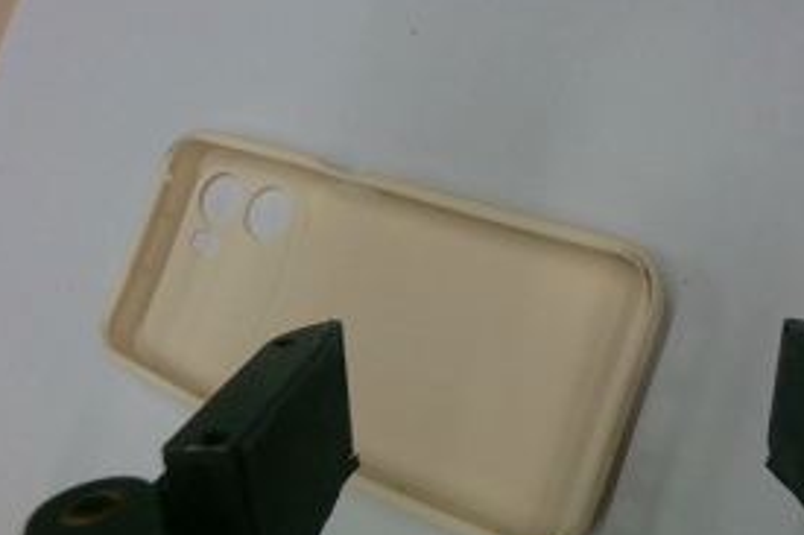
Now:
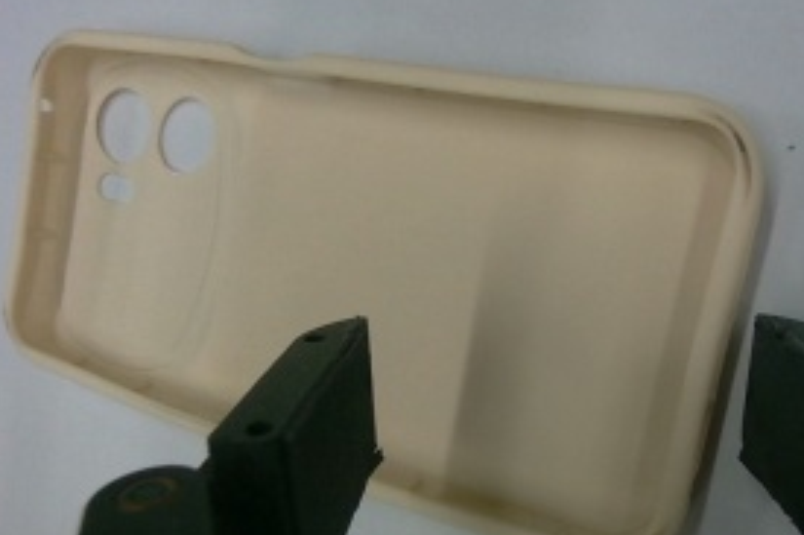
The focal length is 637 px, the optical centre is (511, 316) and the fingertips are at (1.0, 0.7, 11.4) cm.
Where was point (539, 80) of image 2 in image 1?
[524, 213]
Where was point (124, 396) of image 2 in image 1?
[186, 398]
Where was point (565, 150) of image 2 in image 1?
[533, 263]
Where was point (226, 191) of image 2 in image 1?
[289, 257]
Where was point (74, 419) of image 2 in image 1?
[135, 414]
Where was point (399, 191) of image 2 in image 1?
[413, 275]
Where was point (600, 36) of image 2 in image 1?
[568, 190]
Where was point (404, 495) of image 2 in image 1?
[392, 493]
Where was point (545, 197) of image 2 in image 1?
[514, 293]
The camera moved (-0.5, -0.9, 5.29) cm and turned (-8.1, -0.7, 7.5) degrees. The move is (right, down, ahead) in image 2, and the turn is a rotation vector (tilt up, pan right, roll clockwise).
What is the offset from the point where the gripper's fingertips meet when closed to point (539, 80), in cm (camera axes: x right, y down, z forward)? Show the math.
In image 1: (524, 213)
Lens distortion: small
Without the rotation = (524, 213) rotated by (8.1, 0.7, -7.5) degrees = (512, 117)
Disparity in y = 117 - 80 = 37 px
Pixels from centre = 117 - 316 = -199 px
Depth = (focal length * move down - pixels from centre * move ahead) / disparity = (637 * (-0.9) - (-199) * 5.29) / 37 = (-573.3 - (-1052.71)) / 37 = 479.41 / 37 = 13.0 cm
Right of the camera = (x - centre x) * depth / focal length = (539 - 511) * 13.0 / 637 = 0.6 cm
Down from the camera = (y - centre y) * depth / focal length = (80 - 316) * 13.0 / 637 = -4.8 cm
Offset = (right, down, depth) - fingertips = (0.6, -4.8, 13.0) - (1.0, 0.7, 11.4) = (-0.4, -5.5, 1.6) cm
Between the fingers? no
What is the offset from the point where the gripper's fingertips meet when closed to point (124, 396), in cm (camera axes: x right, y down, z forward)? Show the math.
In image 1: (186, 398)
Lens distortion: small
Without the rotation = (186, 398) rotated by (8.1, 0.7, -7.5) degrees = (207, 348)
Disparity in x = 207 - 124 = 83 px
Pixels from centre = 207 - 511 = -304 px
Depth = (focal length * move right - pixels from centre * move ahead) / disparity = (637 * (-0.5) - (-304) * 5.29) / 83 = (-318.5 - (-1608.16)) / 83 = 1289.66 / 83 = 15.5 cm
Right of the camera = (x - centre x) * depth / focal length = (124 - 511) * 15.5 / 637 = -9.4 cm
Down from the camera = (y - centre y) * depth / focal length = (396 - 316) * 15.5 / 637 = 1.9 cm
Offset = (right, down, depth) - fingertips = (-9.4, 1.9, 15.5) - (1.0, 0.7, 11.4) = (-10.4, 1.2, 4.1) cm
Between the fingers? no
